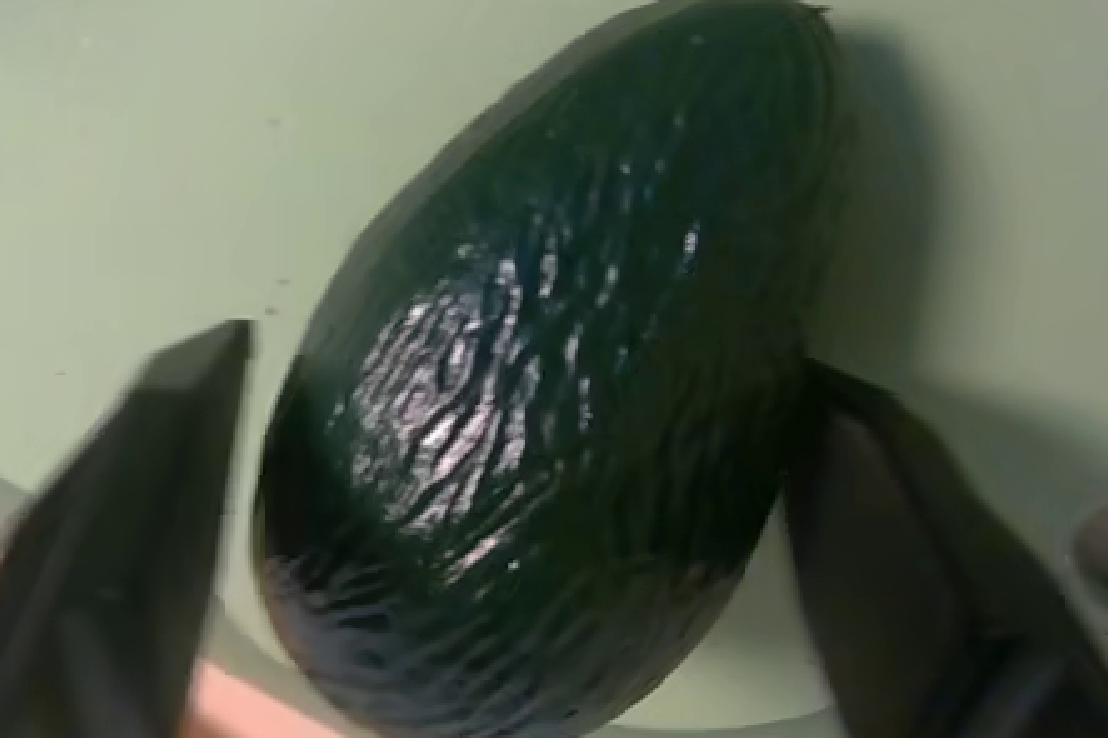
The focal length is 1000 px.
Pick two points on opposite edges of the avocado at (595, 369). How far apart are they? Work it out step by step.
Real span ≈ 4.8 cm
Opposite edges: (347, 258), (787, 456)
Span in pixels = √((787 − 347)² + (456 − 258)²) = 482 px
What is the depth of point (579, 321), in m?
0.083
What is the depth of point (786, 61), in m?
0.086
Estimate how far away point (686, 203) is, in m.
0.084
